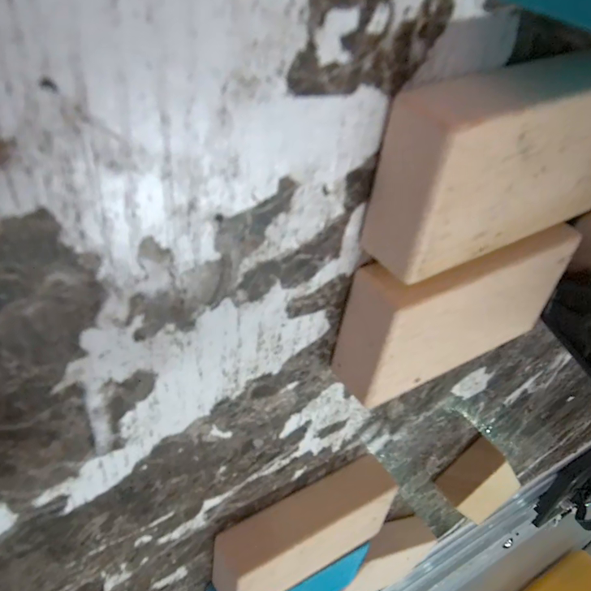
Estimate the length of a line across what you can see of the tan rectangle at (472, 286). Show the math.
True size ~ 6.1 cm
Opposite edges: (334, 353), (578, 236)
Size in the image = sqrt((578 - 334)**2 + (353 - 236)**2) = 271 px
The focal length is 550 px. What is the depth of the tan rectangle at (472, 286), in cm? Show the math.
Depth = focal length * true size / size in the image = 550 * 6.1 / 271 = 12.4 cm
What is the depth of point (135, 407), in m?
0.11
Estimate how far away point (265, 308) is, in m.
0.11
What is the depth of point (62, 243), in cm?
7.7
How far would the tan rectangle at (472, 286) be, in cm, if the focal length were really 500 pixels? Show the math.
Depth = focal length * true size / size in the image = 500 * 6.1 / 271 = 11.3 cm
